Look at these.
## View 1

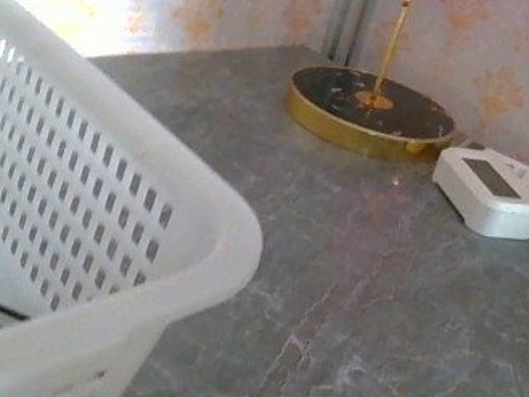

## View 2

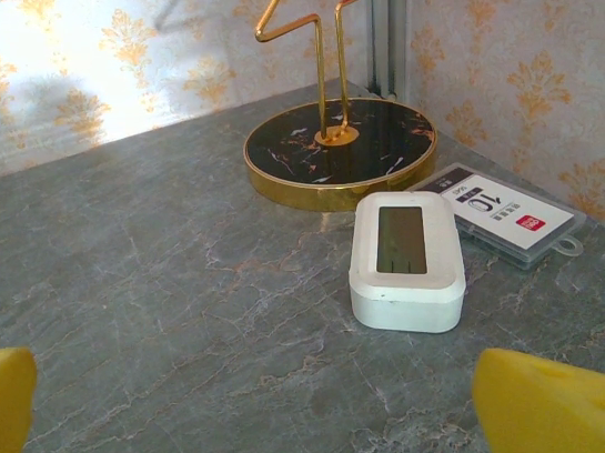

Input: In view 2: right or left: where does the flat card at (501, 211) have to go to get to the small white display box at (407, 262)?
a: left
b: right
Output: a
